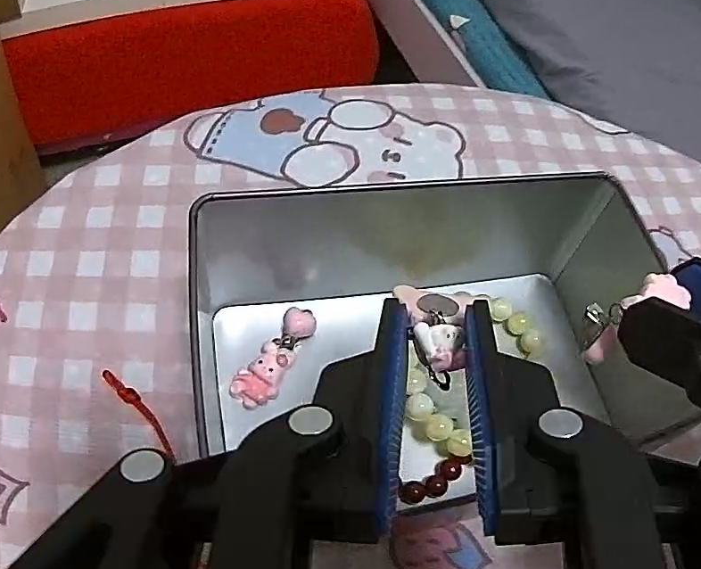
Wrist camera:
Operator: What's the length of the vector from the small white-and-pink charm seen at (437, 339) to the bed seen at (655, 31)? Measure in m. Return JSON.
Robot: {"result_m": 0.921}
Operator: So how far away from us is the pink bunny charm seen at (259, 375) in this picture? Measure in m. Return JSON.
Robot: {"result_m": 0.190}
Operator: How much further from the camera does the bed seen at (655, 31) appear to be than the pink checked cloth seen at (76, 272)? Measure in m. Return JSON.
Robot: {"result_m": 0.560}
